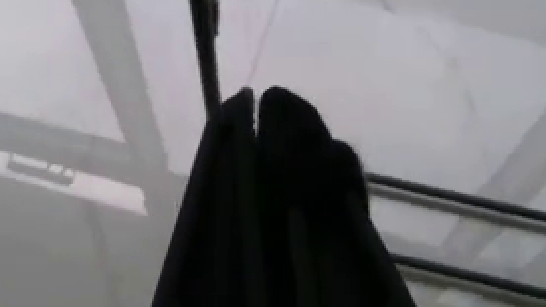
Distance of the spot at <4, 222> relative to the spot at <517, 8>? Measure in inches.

43.7 in

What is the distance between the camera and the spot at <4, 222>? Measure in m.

1.133 m

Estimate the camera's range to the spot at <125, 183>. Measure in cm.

118.3 cm

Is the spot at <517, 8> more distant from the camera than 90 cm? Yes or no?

Yes

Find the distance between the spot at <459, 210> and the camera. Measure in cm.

120.1 cm

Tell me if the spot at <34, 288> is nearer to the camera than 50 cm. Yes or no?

No

